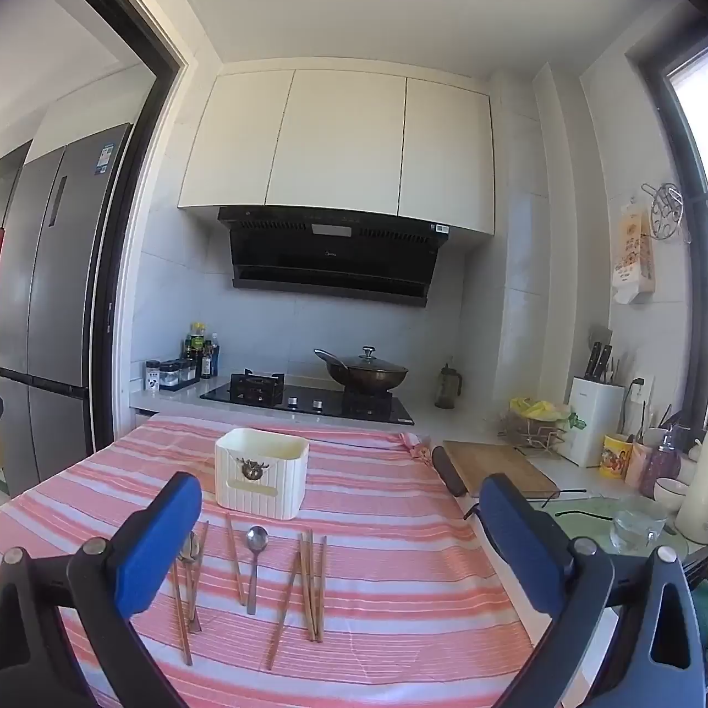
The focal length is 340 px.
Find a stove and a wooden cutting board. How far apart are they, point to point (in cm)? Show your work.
Stove: pixel (248, 388), depth ≈ 126.9 cm
Wooden cutting board: pixel (475, 460), depth ≈ 75.9 cm
Difference across the image ≈ 69.4 cm
Depth difference = 126.9 − 75.9 = 51.0 cm
Straight-line distance = √(difference across the image² + depth difference²) = √(69.4² + 51.0²) = 86.1 cm
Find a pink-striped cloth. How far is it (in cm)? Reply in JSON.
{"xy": [422, 624], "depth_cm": 33.7}
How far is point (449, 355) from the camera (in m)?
1.56
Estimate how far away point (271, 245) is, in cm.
134.6
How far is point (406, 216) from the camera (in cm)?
113.2
